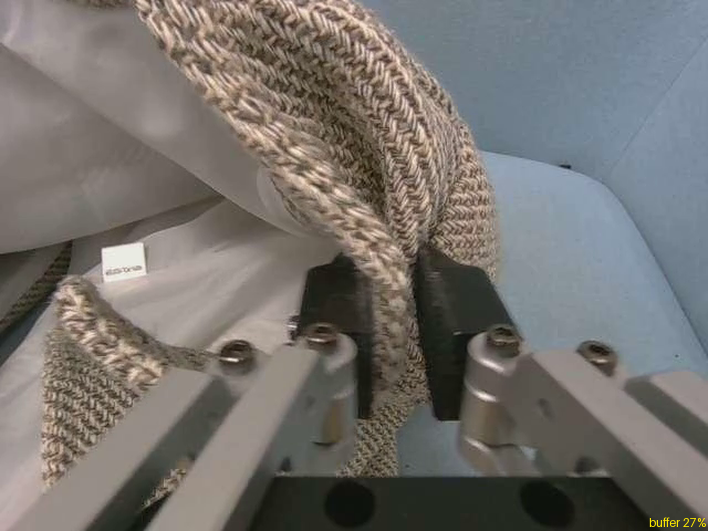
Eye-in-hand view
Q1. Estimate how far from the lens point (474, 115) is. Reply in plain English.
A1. Around 46.4 cm.

